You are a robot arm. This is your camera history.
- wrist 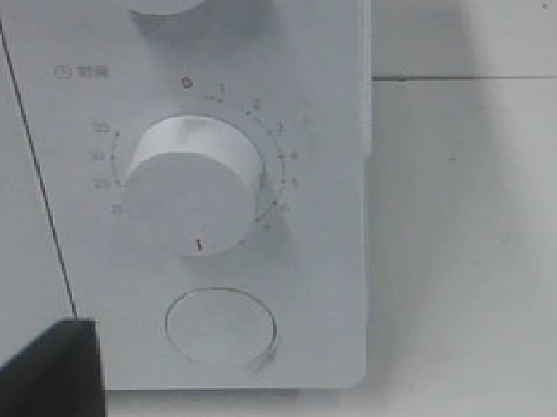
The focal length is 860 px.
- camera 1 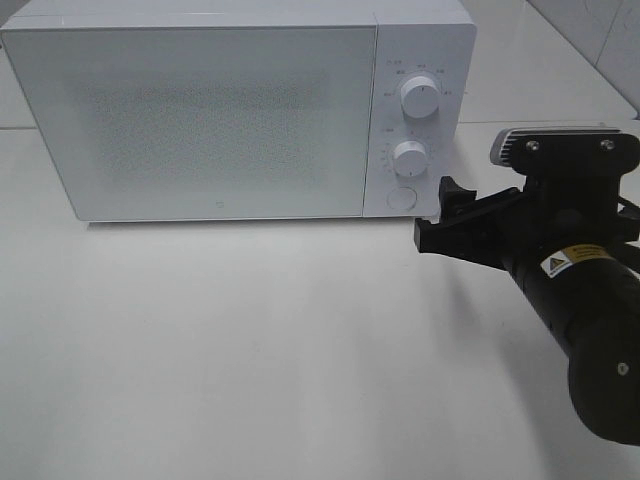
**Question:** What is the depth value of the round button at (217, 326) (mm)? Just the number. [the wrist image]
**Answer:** 277

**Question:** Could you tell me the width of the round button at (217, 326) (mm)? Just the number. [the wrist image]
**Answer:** 36

